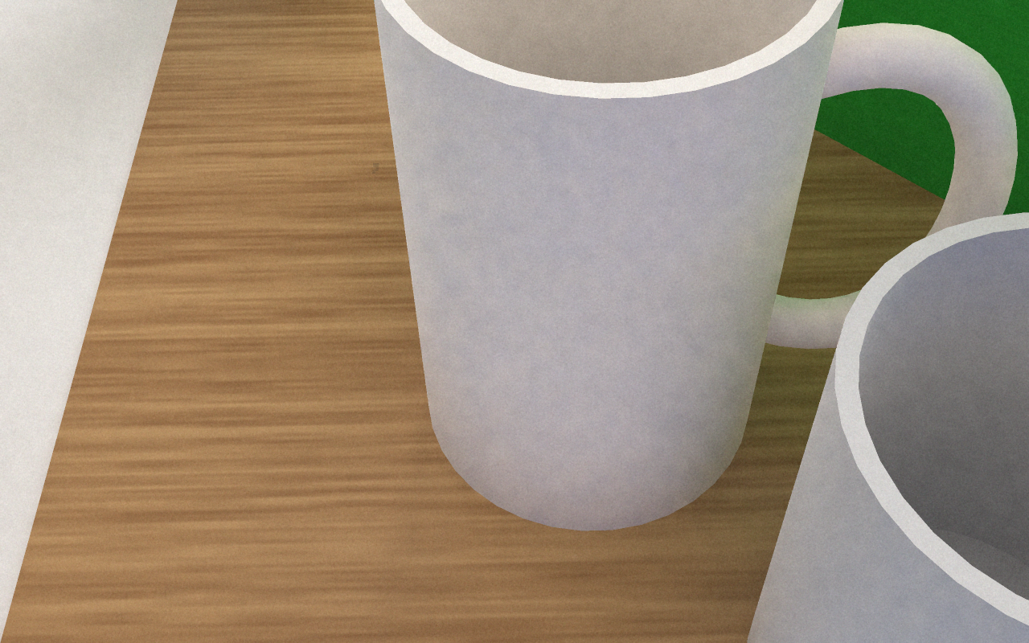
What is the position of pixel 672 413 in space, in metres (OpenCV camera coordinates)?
(0.028, 0.016, 0.213)

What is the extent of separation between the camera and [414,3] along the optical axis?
195 millimetres

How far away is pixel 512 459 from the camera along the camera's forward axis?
0.227 meters

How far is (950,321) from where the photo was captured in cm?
18.4

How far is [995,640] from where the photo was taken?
0.137 meters

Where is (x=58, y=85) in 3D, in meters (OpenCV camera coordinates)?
(-0.128, -0.066, 0.334)

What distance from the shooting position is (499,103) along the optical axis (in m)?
0.158

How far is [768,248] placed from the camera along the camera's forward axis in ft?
0.635

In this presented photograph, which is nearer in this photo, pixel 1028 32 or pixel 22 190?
pixel 1028 32

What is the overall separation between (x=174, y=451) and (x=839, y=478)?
0.154m

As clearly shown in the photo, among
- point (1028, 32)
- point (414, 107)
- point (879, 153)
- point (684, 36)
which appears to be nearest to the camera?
point (414, 107)

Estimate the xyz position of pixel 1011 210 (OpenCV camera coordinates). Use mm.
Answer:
(118, -26, 284)

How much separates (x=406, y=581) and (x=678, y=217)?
0.333ft

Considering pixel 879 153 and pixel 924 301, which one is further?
pixel 879 153

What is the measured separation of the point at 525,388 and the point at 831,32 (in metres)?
0.078

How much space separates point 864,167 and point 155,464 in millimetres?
187

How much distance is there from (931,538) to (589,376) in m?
0.073

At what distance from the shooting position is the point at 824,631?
169mm

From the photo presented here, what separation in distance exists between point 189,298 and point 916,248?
176 millimetres

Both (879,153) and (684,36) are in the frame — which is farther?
(879,153)

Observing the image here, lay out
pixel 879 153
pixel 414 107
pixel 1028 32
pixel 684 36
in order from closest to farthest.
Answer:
pixel 414 107 → pixel 684 36 → pixel 1028 32 → pixel 879 153

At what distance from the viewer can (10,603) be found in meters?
0.234

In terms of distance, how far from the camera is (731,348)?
0.681 feet
